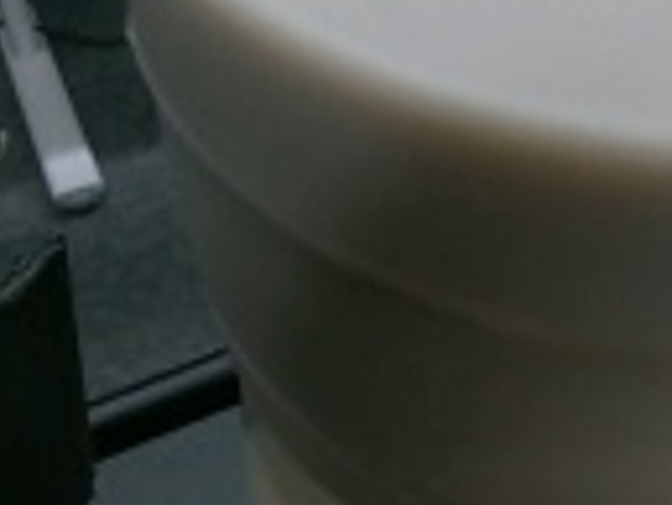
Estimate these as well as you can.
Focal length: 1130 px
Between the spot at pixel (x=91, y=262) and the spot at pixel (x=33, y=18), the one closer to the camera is the spot at pixel (x=91, y=262).
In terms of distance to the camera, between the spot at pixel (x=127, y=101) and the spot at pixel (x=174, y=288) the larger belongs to the spot at pixel (x=127, y=101).
